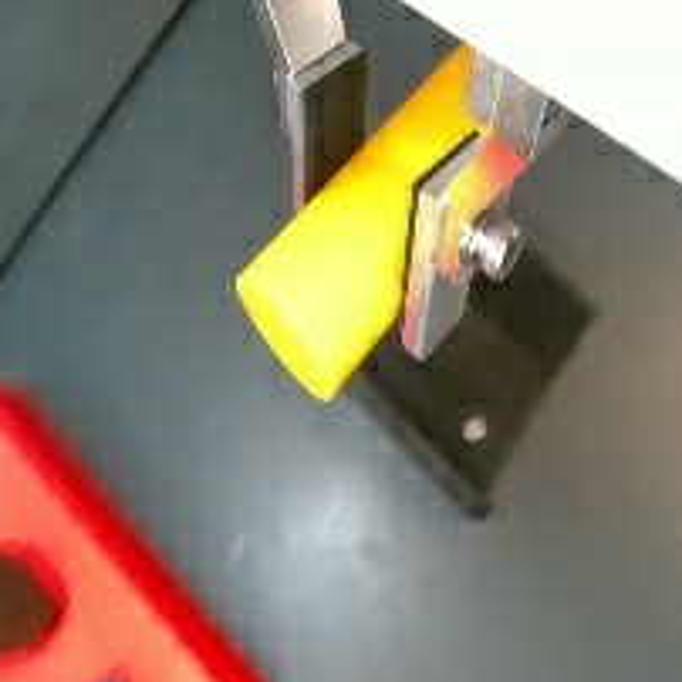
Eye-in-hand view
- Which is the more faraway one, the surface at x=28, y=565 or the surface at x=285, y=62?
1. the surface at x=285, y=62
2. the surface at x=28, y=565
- 2
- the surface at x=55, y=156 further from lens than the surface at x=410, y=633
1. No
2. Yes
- 2
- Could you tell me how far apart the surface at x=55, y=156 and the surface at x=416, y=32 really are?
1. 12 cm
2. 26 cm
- 2
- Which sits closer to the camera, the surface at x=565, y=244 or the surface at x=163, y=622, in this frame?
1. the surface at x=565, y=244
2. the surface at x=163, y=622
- 2
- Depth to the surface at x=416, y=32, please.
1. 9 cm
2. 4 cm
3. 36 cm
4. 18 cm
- 3
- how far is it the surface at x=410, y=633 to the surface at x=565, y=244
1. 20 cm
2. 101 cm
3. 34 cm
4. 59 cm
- 1
